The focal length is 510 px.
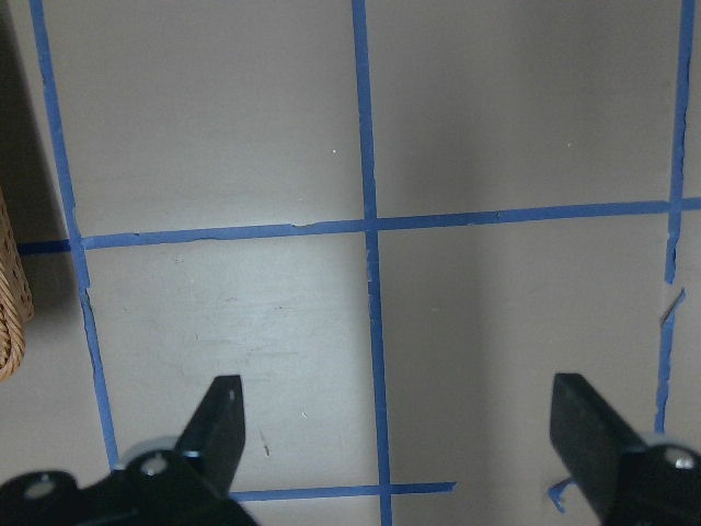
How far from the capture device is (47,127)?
1.275 feet

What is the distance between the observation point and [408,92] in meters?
0.382

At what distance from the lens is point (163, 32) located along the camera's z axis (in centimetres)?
37.4

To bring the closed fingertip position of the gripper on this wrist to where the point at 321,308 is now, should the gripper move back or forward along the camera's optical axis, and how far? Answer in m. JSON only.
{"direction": "forward", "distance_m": 0.258}

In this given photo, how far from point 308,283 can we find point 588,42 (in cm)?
27.7

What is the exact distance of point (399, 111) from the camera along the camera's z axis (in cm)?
38.5

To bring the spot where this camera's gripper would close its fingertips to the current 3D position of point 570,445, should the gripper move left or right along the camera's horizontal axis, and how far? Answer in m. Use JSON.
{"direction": "right", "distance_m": 0.043}

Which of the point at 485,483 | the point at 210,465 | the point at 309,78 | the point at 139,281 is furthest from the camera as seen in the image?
the point at 485,483

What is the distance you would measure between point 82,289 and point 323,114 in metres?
0.240

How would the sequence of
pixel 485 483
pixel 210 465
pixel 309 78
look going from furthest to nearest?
pixel 485 483, pixel 309 78, pixel 210 465

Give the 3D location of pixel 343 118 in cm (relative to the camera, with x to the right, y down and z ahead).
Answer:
(-1.2, -10.7, 38.6)

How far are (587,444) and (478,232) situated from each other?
29.2 centimetres

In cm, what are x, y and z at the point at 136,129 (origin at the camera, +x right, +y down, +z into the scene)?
(-16.9, -10.0, 38.9)

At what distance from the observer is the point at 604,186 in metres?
0.394

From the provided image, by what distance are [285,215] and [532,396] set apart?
0.254 meters

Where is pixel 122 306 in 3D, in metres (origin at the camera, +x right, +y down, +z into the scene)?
(-0.194, 0.037, 0.418)

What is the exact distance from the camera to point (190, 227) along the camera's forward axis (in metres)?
0.404

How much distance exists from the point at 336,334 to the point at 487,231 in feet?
0.482

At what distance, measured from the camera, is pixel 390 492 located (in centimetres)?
45.1

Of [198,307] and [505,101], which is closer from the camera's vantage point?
[505,101]

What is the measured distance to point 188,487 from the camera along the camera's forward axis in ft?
0.299

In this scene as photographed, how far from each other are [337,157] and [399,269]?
3.93 inches

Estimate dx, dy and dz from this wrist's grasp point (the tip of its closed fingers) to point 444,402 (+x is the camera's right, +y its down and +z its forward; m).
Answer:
(0.060, 0.081, 0.273)

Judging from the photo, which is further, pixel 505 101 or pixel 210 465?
pixel 505 101

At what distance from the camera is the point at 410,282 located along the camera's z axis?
41.2cm

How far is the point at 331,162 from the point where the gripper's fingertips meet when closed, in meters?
0.262

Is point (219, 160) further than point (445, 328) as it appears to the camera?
No
